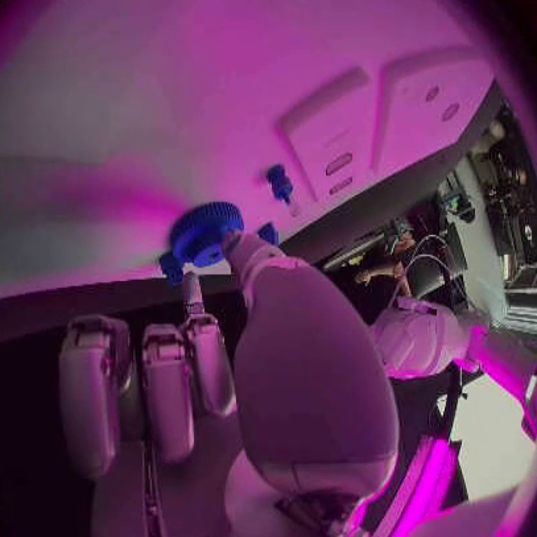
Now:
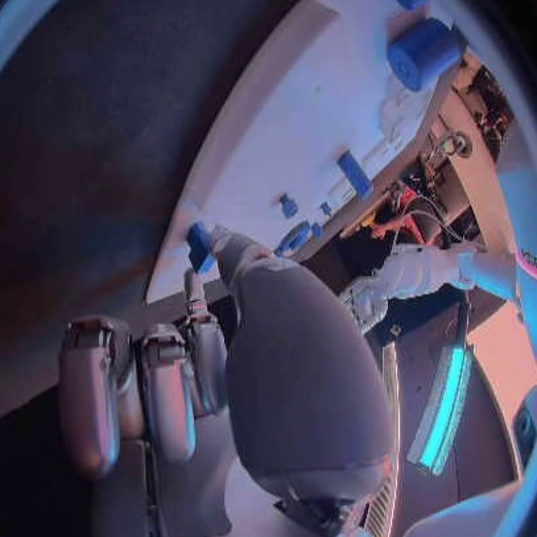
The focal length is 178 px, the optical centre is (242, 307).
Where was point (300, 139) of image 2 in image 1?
out of view
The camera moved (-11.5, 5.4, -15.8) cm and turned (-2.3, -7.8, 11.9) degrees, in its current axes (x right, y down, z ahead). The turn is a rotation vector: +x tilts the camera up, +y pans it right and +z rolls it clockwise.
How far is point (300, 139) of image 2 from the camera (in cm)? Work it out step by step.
In image 1: out of view, so can't triangulate
Estimated depth ~ 8.6 cm
